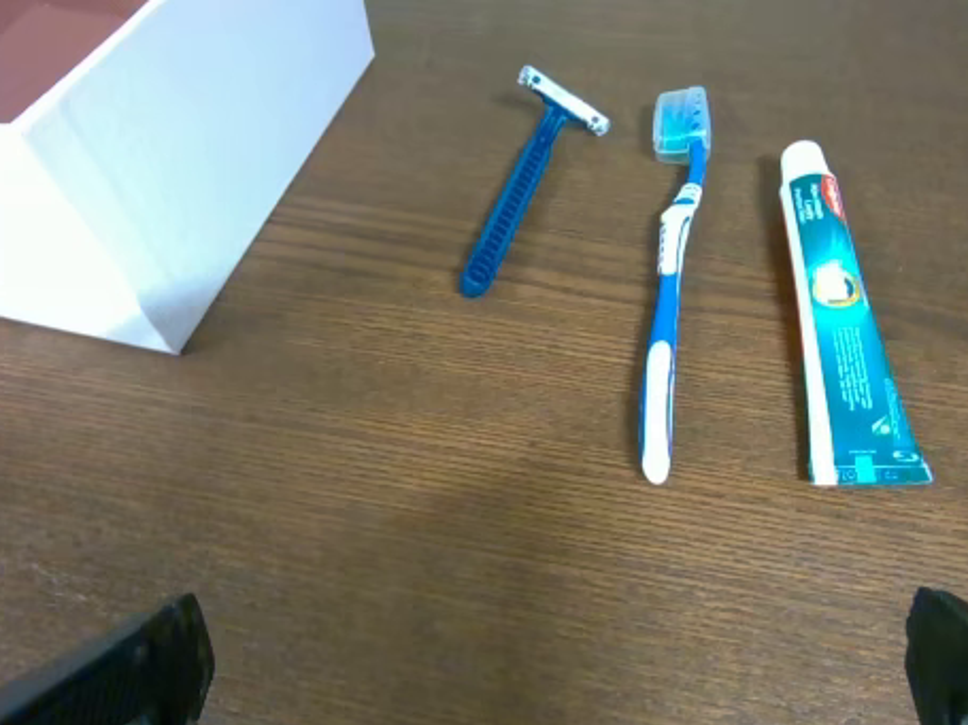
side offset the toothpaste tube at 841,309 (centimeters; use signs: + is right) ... 10.0
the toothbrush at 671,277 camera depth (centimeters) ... 24.8
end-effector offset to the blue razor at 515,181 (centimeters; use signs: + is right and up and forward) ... -1.2, 2.8, 21.7
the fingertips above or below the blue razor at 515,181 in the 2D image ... below
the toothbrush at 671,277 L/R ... right
